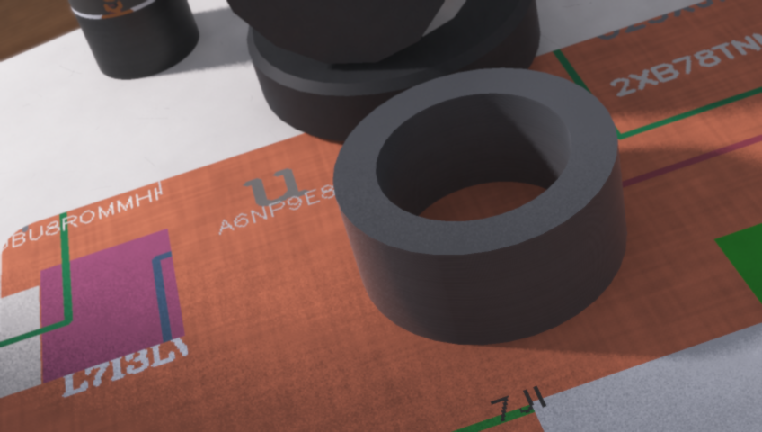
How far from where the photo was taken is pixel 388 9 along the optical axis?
49.3cm

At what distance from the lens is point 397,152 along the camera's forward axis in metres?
0.468

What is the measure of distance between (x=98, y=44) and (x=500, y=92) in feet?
0.839

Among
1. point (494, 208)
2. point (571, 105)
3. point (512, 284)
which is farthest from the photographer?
point (494, 208)

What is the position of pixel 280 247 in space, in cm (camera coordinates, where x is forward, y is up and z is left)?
(49.8, -1.3, 4.4)

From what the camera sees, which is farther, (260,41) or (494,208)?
(260,41)

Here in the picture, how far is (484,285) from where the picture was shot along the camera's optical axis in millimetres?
410

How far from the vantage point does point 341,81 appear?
519 millimetres

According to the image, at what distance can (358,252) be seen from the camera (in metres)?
0.440

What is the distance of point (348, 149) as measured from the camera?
459 millimetres

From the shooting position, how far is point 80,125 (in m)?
0.605

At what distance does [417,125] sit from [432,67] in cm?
5.2

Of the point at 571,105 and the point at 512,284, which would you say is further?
the point at 571,105

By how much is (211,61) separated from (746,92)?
281mm

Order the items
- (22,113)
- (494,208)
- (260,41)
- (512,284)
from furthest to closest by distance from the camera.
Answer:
1. (22,113)
2. (260,41)
3. (494,208)
4. (512,284)

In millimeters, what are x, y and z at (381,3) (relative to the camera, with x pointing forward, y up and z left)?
(492, 91, 0)

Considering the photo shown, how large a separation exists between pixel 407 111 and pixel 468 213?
0.173ft

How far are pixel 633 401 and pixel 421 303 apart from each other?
84mm

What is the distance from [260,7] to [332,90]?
49 mm

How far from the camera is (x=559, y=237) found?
0.404 meters

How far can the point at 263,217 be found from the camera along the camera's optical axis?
515 millimetres

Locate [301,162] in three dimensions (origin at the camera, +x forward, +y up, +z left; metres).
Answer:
(0.539, 0.025, 0.037)

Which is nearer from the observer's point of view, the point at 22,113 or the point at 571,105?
the point at 571,105
